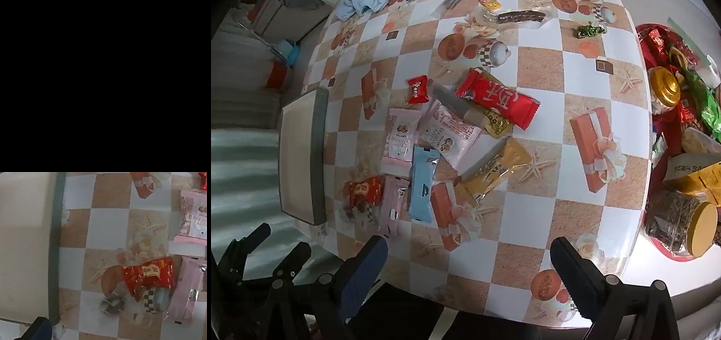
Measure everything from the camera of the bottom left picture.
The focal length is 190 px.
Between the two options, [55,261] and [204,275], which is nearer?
[204,275]

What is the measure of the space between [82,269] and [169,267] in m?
0.143

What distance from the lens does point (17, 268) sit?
13.43 inches

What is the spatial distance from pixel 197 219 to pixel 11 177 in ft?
1.304

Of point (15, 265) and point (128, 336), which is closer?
point (128, 336)

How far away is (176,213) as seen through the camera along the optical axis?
28.2 cm

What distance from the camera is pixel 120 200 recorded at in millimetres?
311

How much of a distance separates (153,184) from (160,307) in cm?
20.7

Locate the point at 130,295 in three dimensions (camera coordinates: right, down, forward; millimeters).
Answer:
(43, 63, 288)

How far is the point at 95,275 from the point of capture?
0.308 metres

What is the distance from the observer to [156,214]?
29.1 cm

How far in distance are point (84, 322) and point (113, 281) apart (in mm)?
87

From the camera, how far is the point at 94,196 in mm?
326

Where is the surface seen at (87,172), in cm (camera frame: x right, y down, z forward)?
(-3.5, -16.2, 33.7)

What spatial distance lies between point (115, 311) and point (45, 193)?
263 mm

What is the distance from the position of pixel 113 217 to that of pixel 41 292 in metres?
0.184

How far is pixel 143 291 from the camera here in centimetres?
28.3

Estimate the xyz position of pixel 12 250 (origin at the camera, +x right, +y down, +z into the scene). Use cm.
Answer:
(-18.7, -1.3, 35.0)

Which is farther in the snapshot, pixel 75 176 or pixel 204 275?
pixel 75 176

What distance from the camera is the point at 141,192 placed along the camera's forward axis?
0.302 metres

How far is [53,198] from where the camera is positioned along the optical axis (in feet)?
1.086
